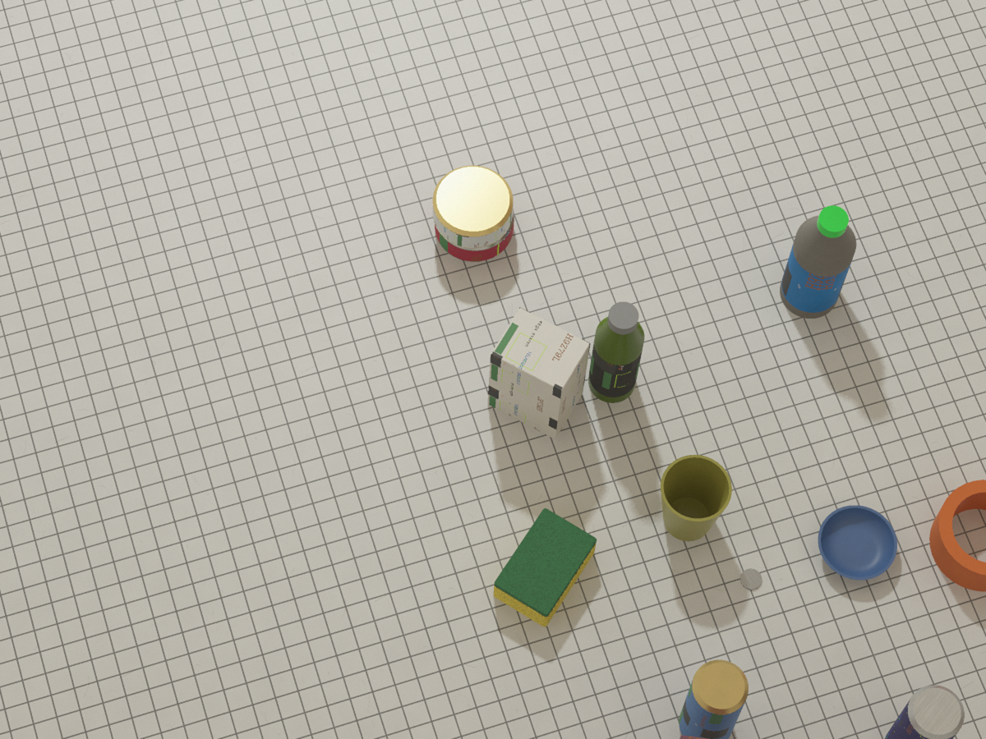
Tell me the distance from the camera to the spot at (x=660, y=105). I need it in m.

2.59 metres

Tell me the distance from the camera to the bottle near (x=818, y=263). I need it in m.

2.38 metres

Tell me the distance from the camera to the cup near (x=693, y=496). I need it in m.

2.39 metres

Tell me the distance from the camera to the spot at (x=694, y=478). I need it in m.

2.36 metres

